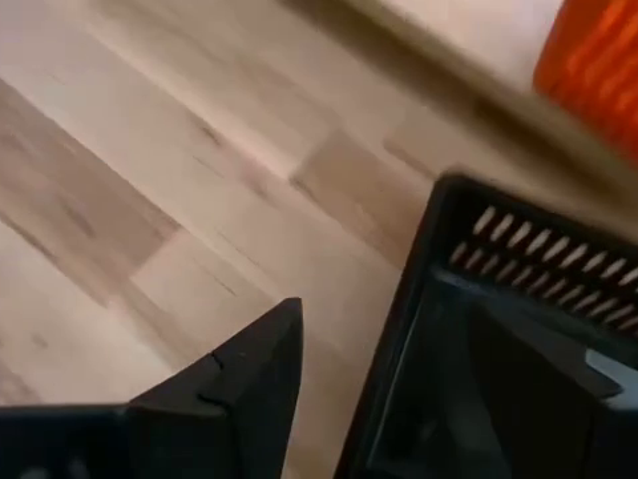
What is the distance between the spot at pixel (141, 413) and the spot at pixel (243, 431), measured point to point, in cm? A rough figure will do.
3cm or so.
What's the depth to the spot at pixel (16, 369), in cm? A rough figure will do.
Around 16cm.
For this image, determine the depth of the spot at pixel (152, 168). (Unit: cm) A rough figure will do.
Somewhere near 19cm.
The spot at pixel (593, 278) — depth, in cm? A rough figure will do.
About 15cm.
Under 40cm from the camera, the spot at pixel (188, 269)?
Yep.
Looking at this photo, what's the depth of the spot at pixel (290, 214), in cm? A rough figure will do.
19cm from the camera.
